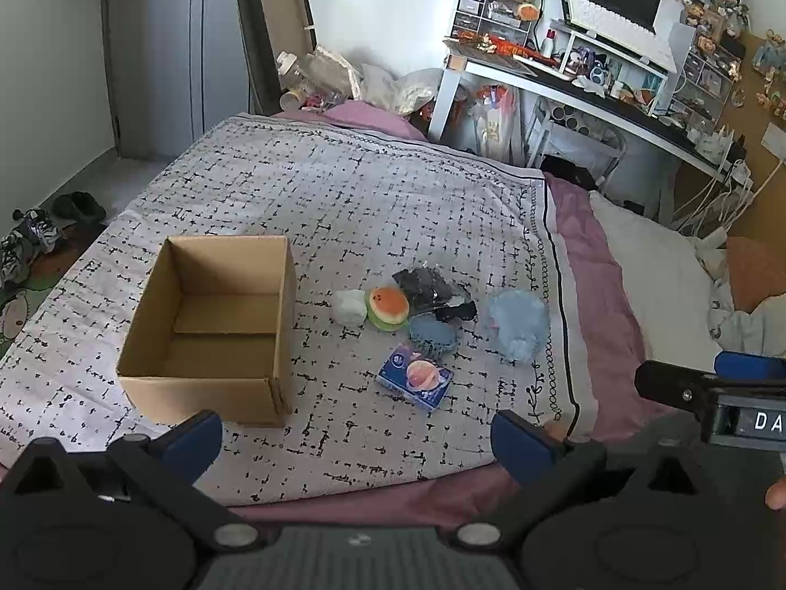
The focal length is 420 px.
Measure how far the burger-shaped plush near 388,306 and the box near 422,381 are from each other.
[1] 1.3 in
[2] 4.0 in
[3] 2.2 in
2
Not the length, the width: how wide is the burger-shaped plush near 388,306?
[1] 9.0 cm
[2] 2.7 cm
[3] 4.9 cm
3
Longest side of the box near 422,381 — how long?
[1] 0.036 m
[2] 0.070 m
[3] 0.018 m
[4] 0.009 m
2
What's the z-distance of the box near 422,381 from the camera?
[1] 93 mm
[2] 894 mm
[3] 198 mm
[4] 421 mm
4
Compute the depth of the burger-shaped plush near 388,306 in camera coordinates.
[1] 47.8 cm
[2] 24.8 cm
1
